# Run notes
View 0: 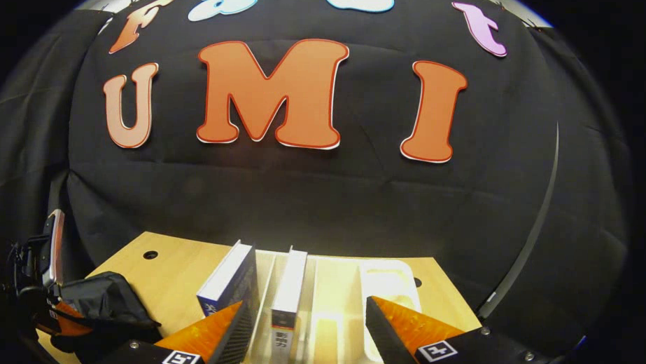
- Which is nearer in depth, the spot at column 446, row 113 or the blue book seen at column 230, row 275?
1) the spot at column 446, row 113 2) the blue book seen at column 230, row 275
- 2
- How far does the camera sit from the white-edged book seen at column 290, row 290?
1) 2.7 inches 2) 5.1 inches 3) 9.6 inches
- 3
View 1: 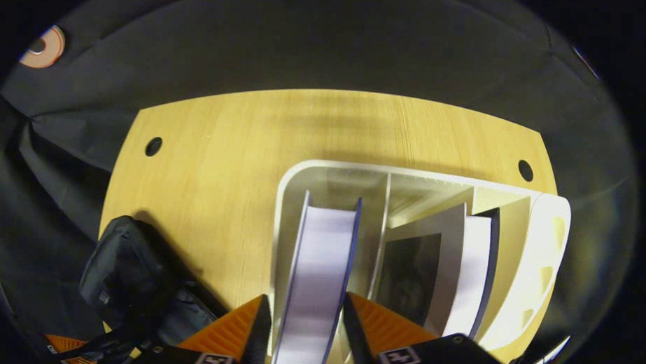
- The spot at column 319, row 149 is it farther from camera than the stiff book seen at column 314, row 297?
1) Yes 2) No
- 1
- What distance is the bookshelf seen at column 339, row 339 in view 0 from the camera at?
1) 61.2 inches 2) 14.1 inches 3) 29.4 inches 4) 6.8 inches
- 2
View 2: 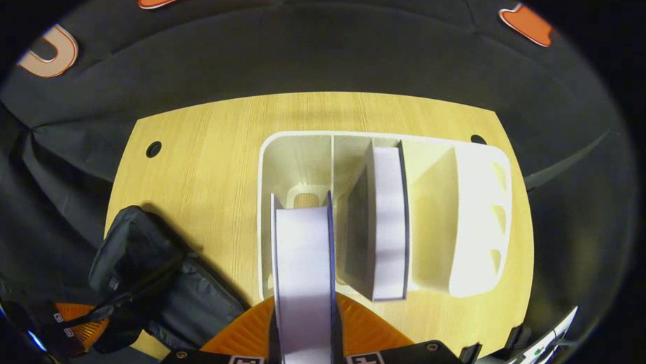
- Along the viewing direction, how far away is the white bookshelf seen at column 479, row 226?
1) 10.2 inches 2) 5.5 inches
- 1
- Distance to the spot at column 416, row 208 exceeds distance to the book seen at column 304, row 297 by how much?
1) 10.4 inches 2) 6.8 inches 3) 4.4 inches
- 1
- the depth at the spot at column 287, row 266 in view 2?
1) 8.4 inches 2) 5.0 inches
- 2
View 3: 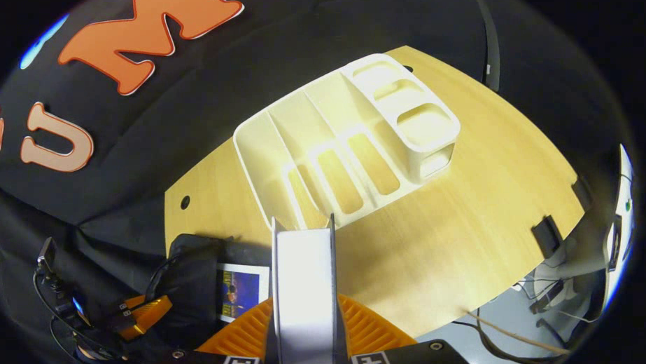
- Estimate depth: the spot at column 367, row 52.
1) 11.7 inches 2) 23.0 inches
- 2
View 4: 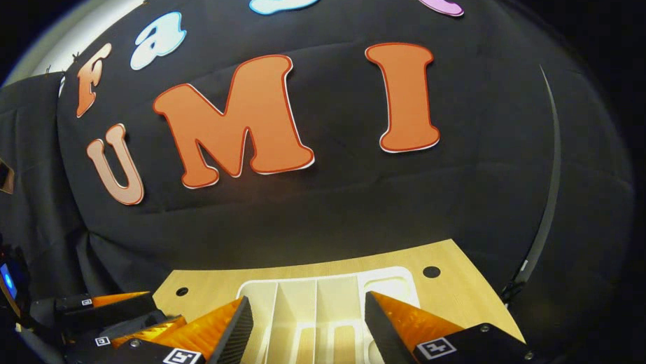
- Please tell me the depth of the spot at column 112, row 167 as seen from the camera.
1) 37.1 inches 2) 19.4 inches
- 2
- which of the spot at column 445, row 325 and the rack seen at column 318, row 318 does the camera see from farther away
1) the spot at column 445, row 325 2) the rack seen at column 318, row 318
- 2
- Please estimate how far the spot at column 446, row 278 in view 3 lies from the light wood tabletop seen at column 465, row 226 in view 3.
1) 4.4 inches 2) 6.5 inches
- 1
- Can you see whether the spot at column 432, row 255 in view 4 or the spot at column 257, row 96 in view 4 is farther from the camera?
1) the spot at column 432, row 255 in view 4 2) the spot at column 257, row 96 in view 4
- 1
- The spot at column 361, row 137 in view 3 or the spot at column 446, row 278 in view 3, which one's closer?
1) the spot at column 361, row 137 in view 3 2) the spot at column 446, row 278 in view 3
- 2
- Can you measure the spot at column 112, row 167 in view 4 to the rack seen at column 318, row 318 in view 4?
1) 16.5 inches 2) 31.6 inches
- 2
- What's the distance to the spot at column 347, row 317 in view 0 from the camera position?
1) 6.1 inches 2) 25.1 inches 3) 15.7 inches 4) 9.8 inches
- 3
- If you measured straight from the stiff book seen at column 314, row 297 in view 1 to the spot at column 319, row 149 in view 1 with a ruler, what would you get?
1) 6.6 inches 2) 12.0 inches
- 2
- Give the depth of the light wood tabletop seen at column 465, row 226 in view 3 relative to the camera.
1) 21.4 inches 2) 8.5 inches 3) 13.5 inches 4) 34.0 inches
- 3
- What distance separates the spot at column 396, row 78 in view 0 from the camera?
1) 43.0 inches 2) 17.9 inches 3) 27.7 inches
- 2
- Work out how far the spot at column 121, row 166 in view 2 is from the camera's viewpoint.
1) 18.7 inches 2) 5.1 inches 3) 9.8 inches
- 1
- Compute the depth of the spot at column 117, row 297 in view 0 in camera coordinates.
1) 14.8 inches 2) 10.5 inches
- 2
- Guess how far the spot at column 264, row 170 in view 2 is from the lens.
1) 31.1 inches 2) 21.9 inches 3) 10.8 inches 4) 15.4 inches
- 3
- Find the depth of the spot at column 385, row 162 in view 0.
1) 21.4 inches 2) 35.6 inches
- 1
